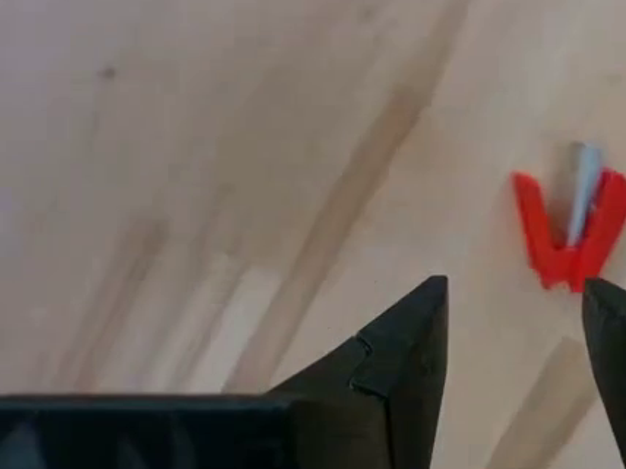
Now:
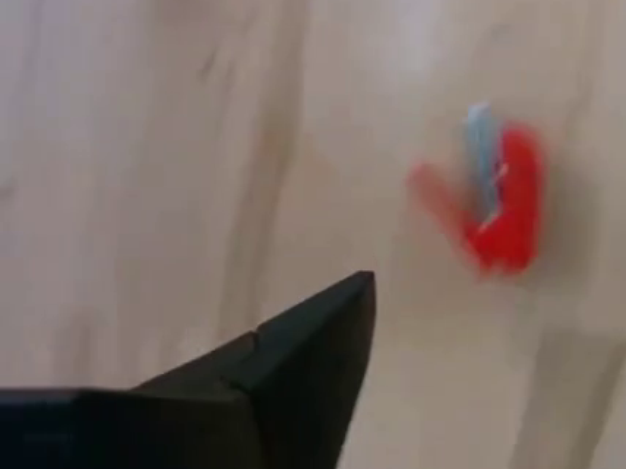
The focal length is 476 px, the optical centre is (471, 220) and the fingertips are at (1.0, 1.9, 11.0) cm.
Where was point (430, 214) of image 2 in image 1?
[517, 221]
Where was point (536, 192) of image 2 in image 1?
[617, 236]
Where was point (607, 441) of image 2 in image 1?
[570, 443]
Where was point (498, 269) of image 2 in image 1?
[561, 288]
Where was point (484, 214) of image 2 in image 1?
[564, 236]
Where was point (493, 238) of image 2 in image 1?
[571, 263]
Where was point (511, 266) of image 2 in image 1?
[571, 289]
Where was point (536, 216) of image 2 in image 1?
[608, 255]
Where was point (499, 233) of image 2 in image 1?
[577, 259]
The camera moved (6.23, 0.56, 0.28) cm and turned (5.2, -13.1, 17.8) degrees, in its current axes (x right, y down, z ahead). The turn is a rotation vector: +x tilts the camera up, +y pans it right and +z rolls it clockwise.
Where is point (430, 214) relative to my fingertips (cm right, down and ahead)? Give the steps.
In image 1: (517, 221)
Lens distortion: small
Corrected for the turn = (517, 221) rotated by (-5.2, 13.1, -17.8) degrees = (635, 233)
Disparity in x = 635 - 430 = 205 px
Pixels from centre = 635 - 471 = 164 px
Depth = (focal length · move right - pixels from centre · move ahead) / disparity = (476 · 6.23 - 164 · 0.28) / 205 = (2965.48 - 45.92) / 205 = 2919.56 / 205 = 14.2 cm
Right of the camera = (x - centre x) · depth / focal length = (430 - 471) · 14.2 / 476 = -1.2 cm
Down from the camera = (y - centre y) · depth / focal length = (214 - 220) · 14.2 / 476 = -0.2 cm
From the fingertips = (right, down, depth) - fingertips = (-1.2, -0.2, 14.2) - (1.0, 1.9, 11.0) = (-2.2, -2.1, 3.2) cm
Between the fingers? no
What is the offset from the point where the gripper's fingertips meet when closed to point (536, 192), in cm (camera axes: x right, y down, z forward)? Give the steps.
In image 1: (617, 236)
Lens distortion: small
Corrected for the turn = (617, 236) rotated by (-5.2, 13.1, -17.8) degrees = (751, 214)
Disparity in x = 751 - 536 = 215 px
Pixels from centre = 751 - 471 = 280 px
Depth = (focal length · move right - pixels from centre · move ahead) / disparity = (476 · 6.23 - 280 · 0.28) / 215 = (2965.48 - 78.4) / 215 = 2887.08 / 215 = 13.4 cm
Right of the camera = (x - centre x) · depth / focal length = (536 - 471) · 13.4 / 476 = 1.8 cm
Down from the camera = (y - centre y) · depth / focal length = (192 - 220) · 13.4 / 476 = -0.8 cm
From the fingertips = (right, down, depth) - fingertips = (1.8, -0.8, 13.4) - (1.0, 1.9, 11.0) = (0.8, -2.7, 2.4) cm
Between the fingers? no
